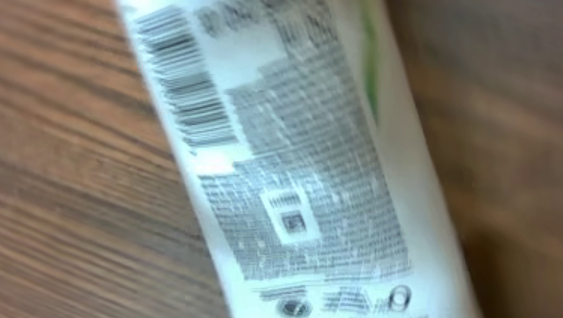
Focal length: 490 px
Question: Give me the depth of the surface at (x=128, y=171). I need it in centimetres. Leave out the unit.
Answer: 14.8

Question: Please report the distance between the lens and the surface at (x=170, y=294). I need it in centimetres. Leave out the unit.
Answer: 15.8

Question: Judging by depth only, is the surface at (x=517, y=270) nearer to the viewer than the surface at (x=79, y=226)?
Answer: yes

Question: What's the camera's distance to the surface at (x=539, y=61) (centimetres)? Leave out the unit.
Answer: 12.0

Question: Can you tell how far the surface at (x=59, y=5) is from the camera (centimetres)? Leave out the unit.
Answer: 13.8

Question: The surface at (x=539, y=61) from the surface at (x=517, y=270), distance (centimetres)? Leave out the unit.
Answer: 5.7

Question: How far does the camera sit from the surface at (x=477, y=29) (centimetres)? Leave out the unit.
Answer: 12.0

